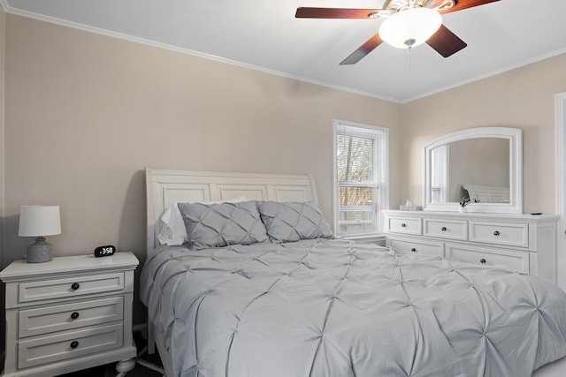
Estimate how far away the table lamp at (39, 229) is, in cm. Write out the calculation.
Opposite edges: (39, 205), (39, 263)
Actual size ≈ 37.5 cm
Size in pixels = 263 - 205 = 58 px
Focal length ≈ 320 px
Depth = focal length · actual size / size in pixels = 320 · 37.5 / 58 = 206.9 cm
